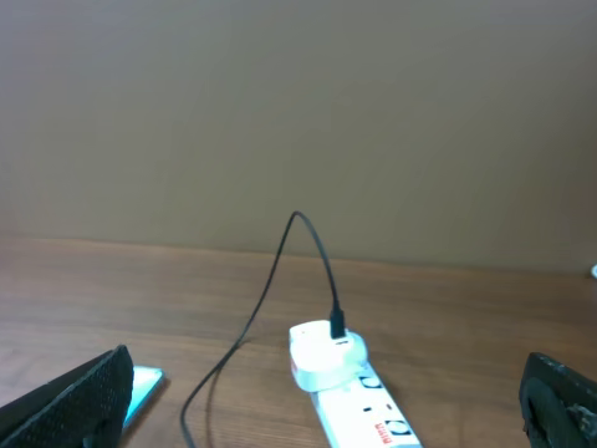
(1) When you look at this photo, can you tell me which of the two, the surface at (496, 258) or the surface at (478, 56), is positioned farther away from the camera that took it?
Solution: It would be the surface at (496, 258).
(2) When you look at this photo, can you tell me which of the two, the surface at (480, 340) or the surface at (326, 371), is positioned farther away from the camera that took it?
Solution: It would be the surface at (480, 340).
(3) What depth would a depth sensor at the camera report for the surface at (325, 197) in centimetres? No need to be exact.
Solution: I'd estimate 65 centimetres.
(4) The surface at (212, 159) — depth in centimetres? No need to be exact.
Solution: I'd say 66 centimetres.
